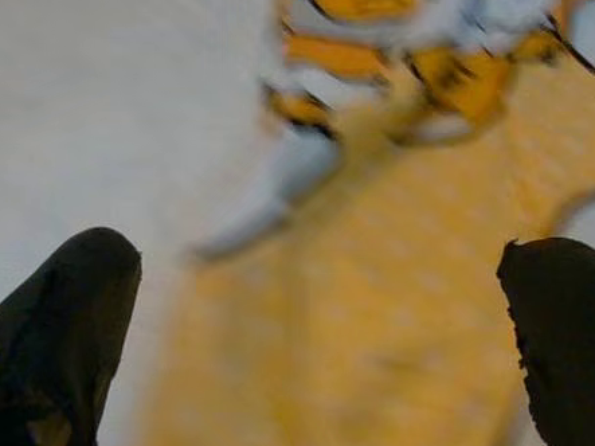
Question: Depth check: which is nearer the camera, the spot at x=172, y=117 or the spot at x=3, y=405?
Answer: the spot at x=3, y=405

Question: Depth check: which is nearer the camera, the spot at x=200, y=14 or the spot at x=360, y=435?
Answer: the spot at x=360, y=435

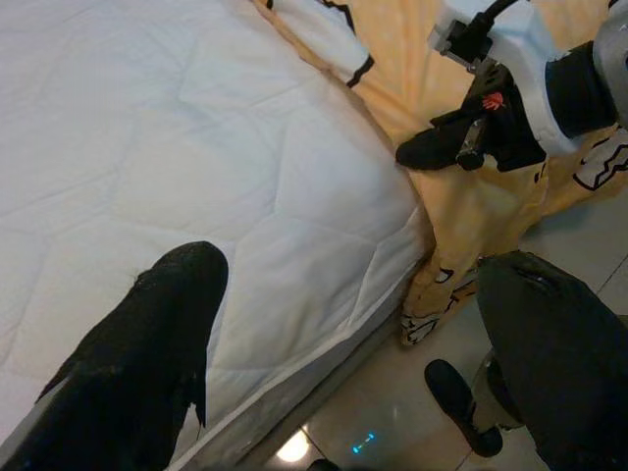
Question: Depth check: which is nearer the camera, the spot at x=388, y=203 or the spot at x=197, y=301?
Answer: the spot at x=197, y=301

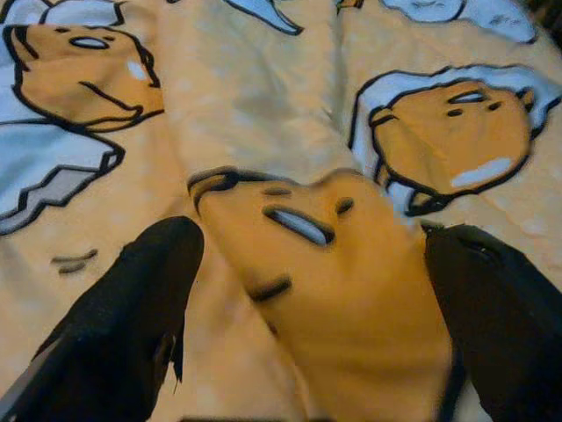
Question: Depth check: which is nearer the camera, the spot at x=539, y=287 or the spot at x=421, y=253?
Answer: the spot at x=539, y=287

